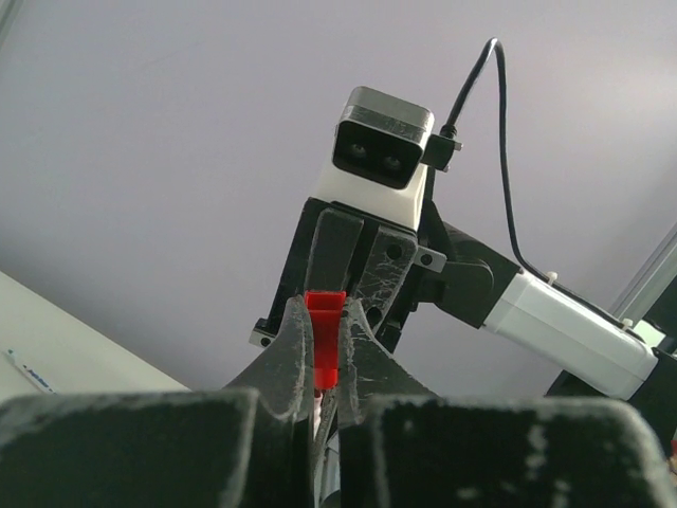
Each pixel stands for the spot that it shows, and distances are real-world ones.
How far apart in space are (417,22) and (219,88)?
304 millimetres

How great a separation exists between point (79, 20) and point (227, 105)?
247 millimetres

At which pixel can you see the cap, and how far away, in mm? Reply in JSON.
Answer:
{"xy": [325, 339], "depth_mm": 108}

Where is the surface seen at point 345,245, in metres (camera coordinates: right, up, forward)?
(0.003, 0.004, 0.219)

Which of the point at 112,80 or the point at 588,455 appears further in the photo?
the point at 112,80

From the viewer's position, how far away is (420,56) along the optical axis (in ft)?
2.172

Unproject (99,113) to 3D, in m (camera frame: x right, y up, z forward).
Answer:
(-0.361, 0.212, 0.680)

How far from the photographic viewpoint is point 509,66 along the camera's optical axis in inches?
26.02

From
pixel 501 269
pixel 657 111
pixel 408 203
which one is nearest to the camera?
pixel 408 203

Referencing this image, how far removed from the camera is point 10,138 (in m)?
0.687

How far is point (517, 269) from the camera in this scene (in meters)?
0.339

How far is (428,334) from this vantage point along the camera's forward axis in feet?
2.376

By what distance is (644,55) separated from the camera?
25.78 inches

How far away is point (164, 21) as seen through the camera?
2.162 feet

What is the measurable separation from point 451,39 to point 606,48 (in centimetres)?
22.4

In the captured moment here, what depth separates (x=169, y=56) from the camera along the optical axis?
2.188 ft

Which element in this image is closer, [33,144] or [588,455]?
[588,455]

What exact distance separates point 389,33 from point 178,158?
36.4cm
